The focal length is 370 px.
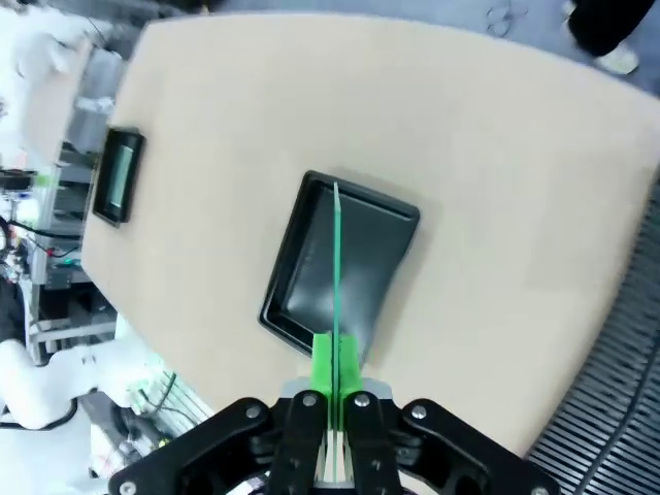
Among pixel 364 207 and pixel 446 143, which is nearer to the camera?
pixel 446 143

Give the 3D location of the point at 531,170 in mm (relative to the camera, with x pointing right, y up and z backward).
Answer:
(191, 82, -307)

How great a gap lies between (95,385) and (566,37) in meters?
1.772

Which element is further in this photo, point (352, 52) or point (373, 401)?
point (352, 52)

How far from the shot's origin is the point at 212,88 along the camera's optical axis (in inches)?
20.43

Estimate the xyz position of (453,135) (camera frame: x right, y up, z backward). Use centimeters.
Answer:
(12.5, 12.3, -34.5)

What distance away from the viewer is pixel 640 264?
236mm

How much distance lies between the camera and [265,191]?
0.462m

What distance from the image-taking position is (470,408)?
33.3 centimetres

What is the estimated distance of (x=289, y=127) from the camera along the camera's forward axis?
0.444m

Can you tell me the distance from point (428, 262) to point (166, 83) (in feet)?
1.852

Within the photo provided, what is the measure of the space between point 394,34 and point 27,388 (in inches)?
35.30

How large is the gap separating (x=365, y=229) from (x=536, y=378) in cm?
23.5

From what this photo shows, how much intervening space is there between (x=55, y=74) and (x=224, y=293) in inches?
73.02

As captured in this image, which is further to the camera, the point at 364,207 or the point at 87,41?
the point at 87,41

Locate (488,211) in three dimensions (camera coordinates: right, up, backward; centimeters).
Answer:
(15.2, 4.3, -32.9)

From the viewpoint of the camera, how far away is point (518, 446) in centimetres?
30.5

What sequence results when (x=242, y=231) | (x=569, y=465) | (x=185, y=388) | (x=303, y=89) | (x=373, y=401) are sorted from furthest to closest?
1. (x=185, y=388)
2. (x=242, y=231)
3. (x=303, y=89)
4. (x=569, y=465)
5. (x=373, y=401)

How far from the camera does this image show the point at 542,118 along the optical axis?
11.76 inches

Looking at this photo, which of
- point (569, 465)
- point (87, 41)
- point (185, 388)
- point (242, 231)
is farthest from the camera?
point (87, 41)

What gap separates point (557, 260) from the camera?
29.6 centimetres

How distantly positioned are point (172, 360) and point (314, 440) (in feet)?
1.851

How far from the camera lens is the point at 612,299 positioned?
0.876ft
